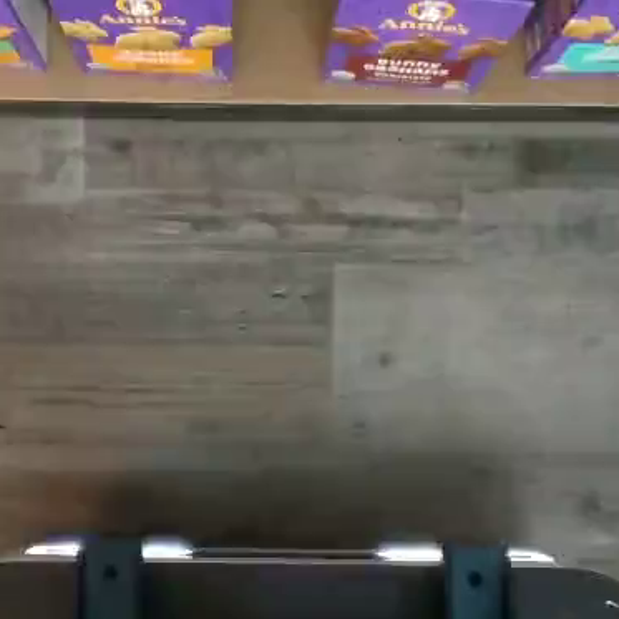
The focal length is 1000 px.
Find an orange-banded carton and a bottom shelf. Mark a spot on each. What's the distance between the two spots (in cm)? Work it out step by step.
Orange-banded carton: pixel (146, 35), depth ≈ 81.4 cm
Bottom shelf: pixel (274, 73), depth ≈ 92.4 cm
Difference across the image ≈ 11.0 cm
Depth difference = 92.4 − 81.4 = 11.0 cm
Straight-line distance = √(difference across the image² + depth difference²) = √(11.0² + 11.0²) = 15.6 cm
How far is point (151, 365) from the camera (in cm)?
99.5
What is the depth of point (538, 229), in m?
0.986
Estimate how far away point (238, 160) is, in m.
0.994
